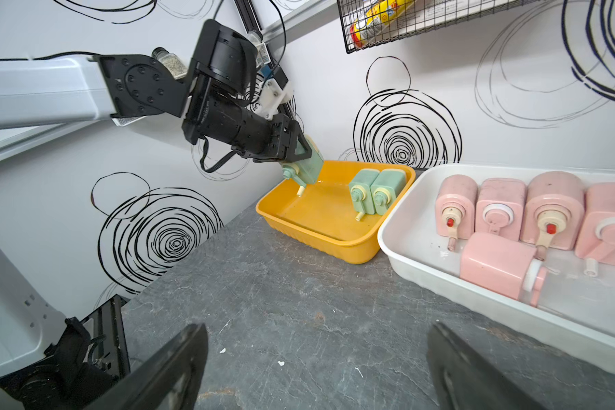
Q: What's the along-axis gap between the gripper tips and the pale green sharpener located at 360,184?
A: The pale green sharpener located at 360,184 is 395 mm ahead.
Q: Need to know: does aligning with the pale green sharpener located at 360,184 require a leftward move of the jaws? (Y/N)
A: N
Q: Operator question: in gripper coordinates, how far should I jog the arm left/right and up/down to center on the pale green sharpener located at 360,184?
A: To center the pale green sharpener located at 360,184 on the tool axis, the gripper moves 92 mm to the right and 96 mm down.
